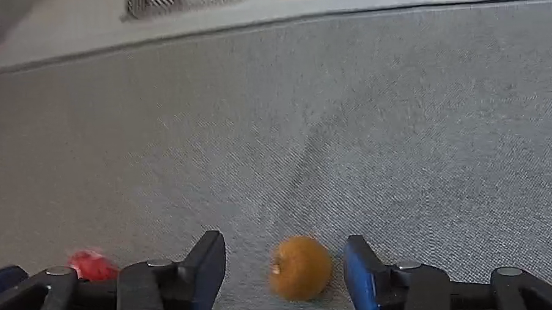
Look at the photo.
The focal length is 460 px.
To switch this shot from landscape to portrait, suppose you rotate it a quarter turn to the left, counterclockwise. Would the small brownish-orange fruit at (x=300, y=268) then sit below or above the red fruit at (x=92, y=265)?
above
To move the view from the red fruit at (x=92, y=265) over to the small brownish-orange fruit at (x=300, y=268), should the camera pan left or right?
right
